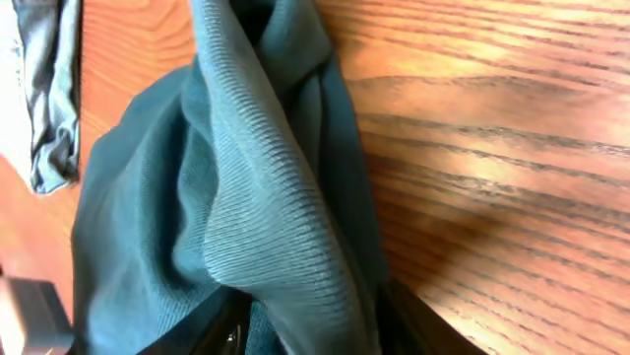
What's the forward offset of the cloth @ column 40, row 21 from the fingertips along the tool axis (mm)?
about 265 millimeters

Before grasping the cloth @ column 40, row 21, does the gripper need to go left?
yep

